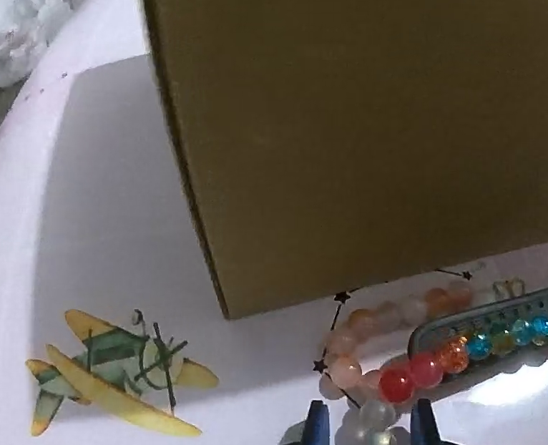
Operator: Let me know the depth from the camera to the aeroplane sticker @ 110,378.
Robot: 13.3 cm.
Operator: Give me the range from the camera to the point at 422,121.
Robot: 9.6 cm.
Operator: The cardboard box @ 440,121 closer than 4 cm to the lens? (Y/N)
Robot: N.
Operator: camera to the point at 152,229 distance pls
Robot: 17.2 cm.
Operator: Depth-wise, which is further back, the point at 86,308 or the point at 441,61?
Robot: The point at 86,308.
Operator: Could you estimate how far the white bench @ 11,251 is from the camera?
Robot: 17.2 cm.
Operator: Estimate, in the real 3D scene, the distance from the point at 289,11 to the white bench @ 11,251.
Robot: 16.3 cm.
